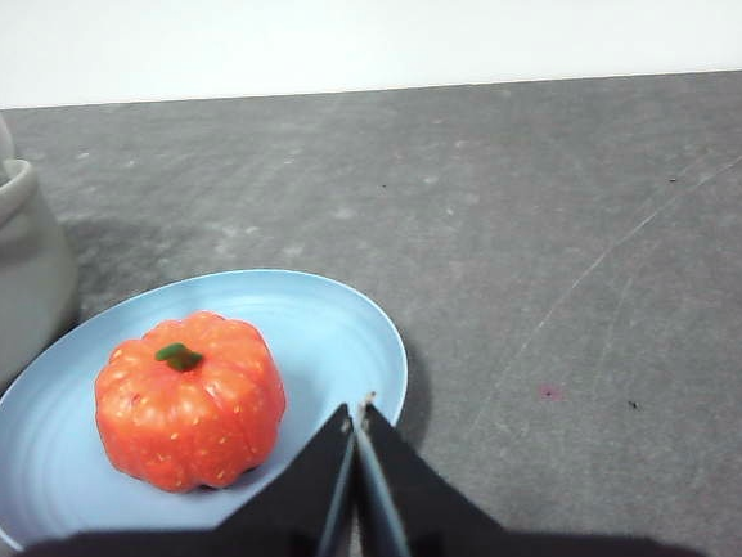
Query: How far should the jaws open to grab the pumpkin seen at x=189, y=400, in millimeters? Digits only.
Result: 75
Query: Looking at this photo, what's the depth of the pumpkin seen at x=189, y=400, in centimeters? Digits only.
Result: 22.6
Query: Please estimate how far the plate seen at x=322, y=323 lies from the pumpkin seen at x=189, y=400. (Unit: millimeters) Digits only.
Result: 122
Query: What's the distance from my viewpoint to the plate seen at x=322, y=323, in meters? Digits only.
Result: 0.336
